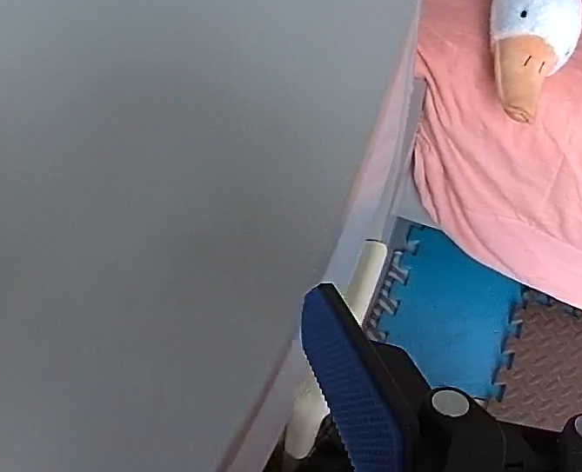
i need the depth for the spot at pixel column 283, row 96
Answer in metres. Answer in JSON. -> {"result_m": 0.234}
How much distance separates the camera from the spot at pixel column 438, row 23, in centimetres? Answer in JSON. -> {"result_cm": 69.7}
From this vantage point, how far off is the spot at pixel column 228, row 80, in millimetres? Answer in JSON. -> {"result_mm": 241}
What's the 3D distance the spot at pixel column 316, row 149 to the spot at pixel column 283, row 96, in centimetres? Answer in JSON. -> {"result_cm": 3.5}
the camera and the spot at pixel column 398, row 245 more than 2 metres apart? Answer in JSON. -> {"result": false}
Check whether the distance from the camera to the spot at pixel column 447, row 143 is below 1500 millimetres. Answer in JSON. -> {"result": true}
